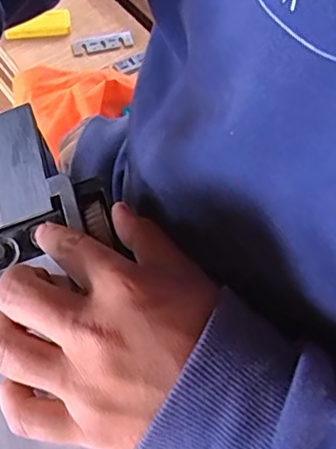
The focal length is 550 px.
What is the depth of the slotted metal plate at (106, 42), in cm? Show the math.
Edge pixels: (71, 49), (133, 38)
Physical size ≈ 8.6 cm
Size in pixels = √((133 − 71)² + (49 − 38)²) = 63 px
Depth = focal length × physical size / size in pixels = 550 × 8.6 / 63 = 75.1 cm
